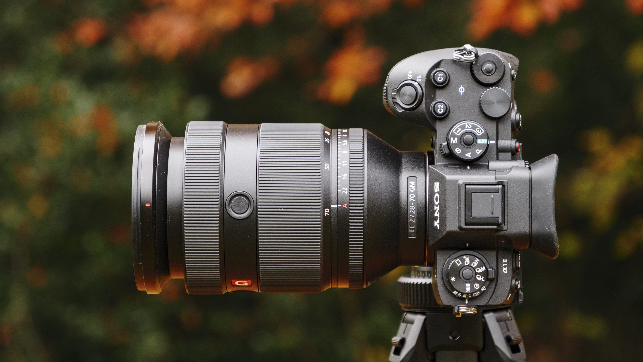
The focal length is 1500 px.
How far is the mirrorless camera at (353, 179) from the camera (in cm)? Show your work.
Edge pixels: (131, 179), (554, 179)
Physical span ≈ 21.7 cm
Apparent span = 554 - 131 = 423 px
Distance = focal length * physical span / apparent span = 1500 * 21.7 / 423 = 77.0 cm
